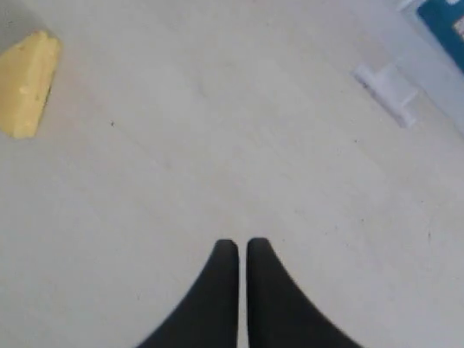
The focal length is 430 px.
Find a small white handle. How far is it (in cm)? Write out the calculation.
Position in the image: (388, 92)
Opposite edges: (378, 102), (404, 77)
Size in pixels = √((404 − 378)² + (102 − 77)²) = 36 px
Actual size ≈ 2.7 cm
Distance = focal length × actual size ÷ size in pixels = 430 × 2.7 ÷ 36 = 32.2 cm
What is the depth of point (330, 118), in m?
0.318
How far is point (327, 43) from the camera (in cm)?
32.1
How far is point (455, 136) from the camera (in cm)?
32.0
